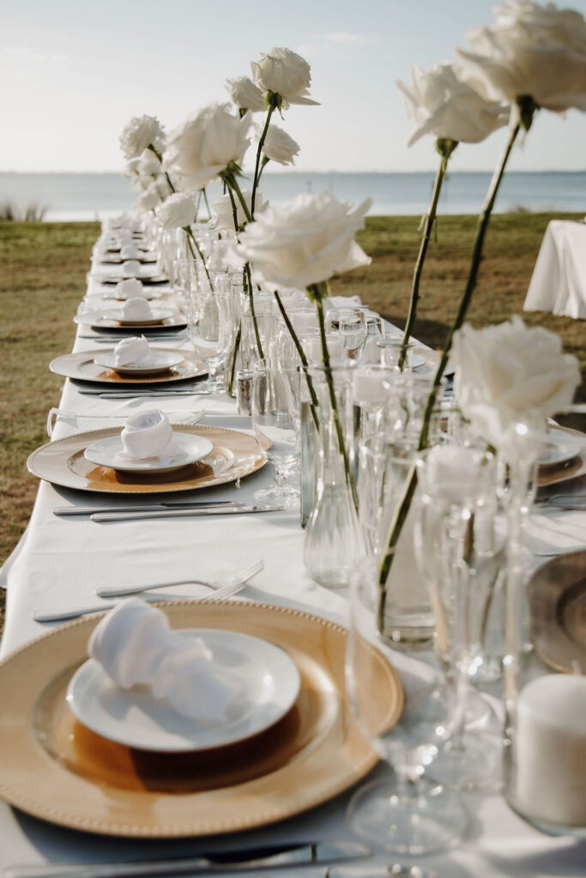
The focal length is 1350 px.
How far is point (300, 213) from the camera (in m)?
1.101
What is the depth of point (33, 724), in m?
1.055
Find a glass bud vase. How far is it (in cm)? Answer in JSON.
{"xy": [333, 484], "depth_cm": 130.1}
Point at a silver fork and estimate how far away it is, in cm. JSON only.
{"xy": [103, 607], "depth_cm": 125.7}
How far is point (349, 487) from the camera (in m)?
1.293
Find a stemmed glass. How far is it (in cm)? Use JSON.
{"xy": [459, 599], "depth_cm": 95.5}
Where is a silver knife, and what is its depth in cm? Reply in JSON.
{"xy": [148, 507], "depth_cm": 153.4}
